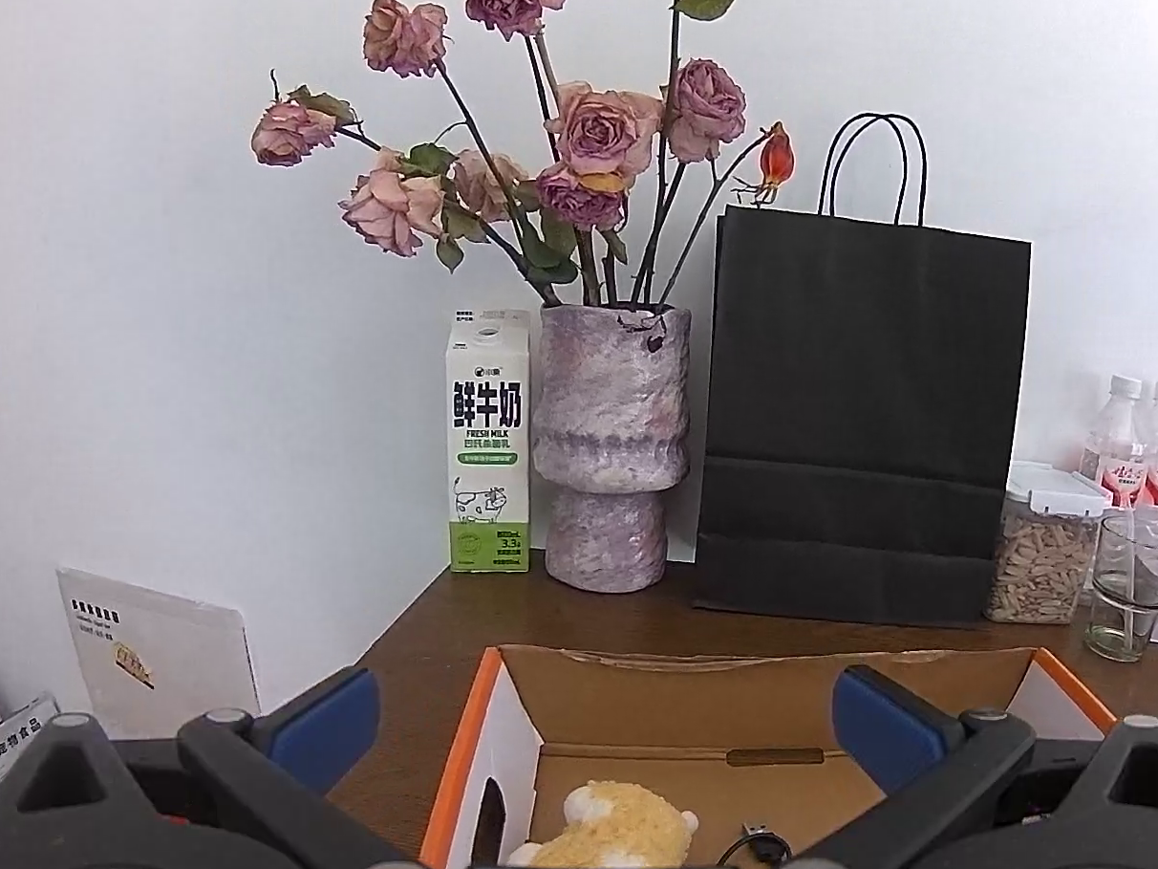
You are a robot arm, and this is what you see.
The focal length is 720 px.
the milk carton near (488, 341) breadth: 7 cm.
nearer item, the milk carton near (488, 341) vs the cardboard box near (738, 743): The cardboard box.
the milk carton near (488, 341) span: 24 cm.
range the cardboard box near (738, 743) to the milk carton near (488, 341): 39 cm.
